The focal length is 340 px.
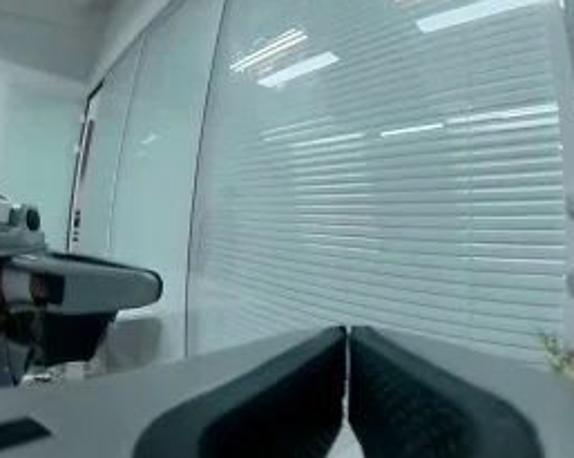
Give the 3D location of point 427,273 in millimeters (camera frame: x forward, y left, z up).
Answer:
(562, -242, -85)

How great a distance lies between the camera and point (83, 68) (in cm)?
331.5

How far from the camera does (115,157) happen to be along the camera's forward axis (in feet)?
6.731

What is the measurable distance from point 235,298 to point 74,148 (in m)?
3.436

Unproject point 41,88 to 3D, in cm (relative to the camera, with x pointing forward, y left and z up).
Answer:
(304.3, 262.8, 132.4)

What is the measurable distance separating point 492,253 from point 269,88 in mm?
731

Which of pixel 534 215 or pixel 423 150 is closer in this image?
pixel 534 215

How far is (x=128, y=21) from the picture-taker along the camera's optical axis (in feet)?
7.905

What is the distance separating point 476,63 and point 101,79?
3.416 metres

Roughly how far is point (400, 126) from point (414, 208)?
164 millimetres

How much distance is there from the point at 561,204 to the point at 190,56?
1.452 metres

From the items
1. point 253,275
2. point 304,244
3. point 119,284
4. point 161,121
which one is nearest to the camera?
point 119,284

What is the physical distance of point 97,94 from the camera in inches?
126.35

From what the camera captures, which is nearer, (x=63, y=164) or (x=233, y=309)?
(x=233, y=309)

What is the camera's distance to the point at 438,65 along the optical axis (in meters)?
0.536

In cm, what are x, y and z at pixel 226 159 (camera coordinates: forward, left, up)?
(104.9, 19.2, 21.2)

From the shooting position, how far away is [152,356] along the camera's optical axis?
4.637 ft

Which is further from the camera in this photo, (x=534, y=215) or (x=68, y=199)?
(x=68, y=199)

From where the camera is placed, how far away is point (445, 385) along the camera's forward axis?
0.071 metres

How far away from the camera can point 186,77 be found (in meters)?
1.344

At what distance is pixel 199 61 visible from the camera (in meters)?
1.266

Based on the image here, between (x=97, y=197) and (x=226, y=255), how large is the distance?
1.810 m

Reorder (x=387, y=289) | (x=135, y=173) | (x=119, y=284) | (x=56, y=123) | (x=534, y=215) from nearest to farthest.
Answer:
(x=119, y=284)
(x=534, y=215)
(x=387, y=289)
(x=135, y=173)
(x=56, y=123)
